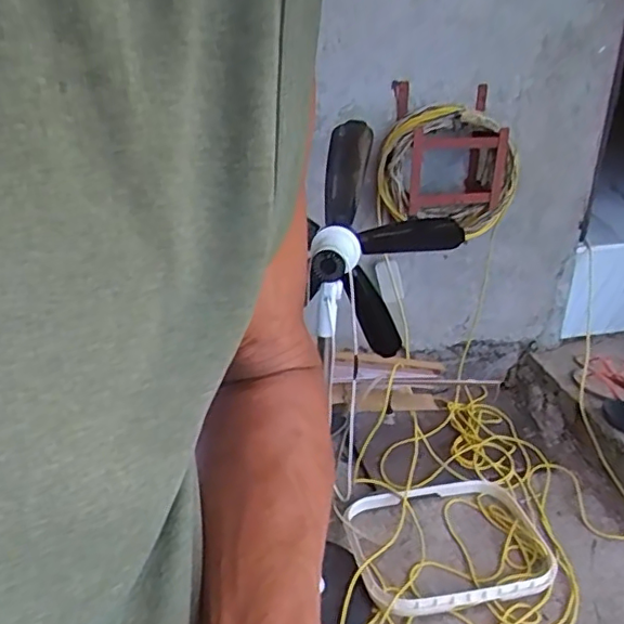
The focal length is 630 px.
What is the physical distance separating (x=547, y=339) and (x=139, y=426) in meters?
1.850

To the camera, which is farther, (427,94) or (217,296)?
(427,94)

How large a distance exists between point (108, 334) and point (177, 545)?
0.097 meters

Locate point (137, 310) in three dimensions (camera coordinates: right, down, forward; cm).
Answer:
(-5.5, -0.1, 19.9)

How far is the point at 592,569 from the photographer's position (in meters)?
1.466

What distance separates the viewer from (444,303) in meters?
1.741

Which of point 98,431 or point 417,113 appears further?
point 417,113

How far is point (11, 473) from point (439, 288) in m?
1.624

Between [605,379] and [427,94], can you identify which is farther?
[605,379]

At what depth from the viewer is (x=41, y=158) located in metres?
0.166

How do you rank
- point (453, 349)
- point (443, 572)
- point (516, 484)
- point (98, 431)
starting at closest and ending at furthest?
point (98, 431) < point (443, 572) < point (516, 484) < point (453, 349)

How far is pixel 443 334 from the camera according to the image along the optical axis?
181.0 cm

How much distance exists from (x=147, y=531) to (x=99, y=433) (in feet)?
0.147

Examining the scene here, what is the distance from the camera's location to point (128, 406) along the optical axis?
208 millimetres

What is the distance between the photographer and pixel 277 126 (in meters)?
0.215

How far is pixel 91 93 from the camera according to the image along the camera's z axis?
173 mm

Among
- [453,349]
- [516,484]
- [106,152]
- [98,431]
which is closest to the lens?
[106,152]

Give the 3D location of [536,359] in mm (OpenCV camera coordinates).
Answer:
(660, 138, 1859)

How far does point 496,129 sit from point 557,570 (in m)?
0.996

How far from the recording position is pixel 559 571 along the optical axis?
4.659ft

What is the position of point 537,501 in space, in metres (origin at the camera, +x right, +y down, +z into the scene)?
(0.569, 0.476, 1.595)

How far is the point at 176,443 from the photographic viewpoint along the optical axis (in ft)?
0.747

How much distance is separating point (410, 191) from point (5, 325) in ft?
4.330
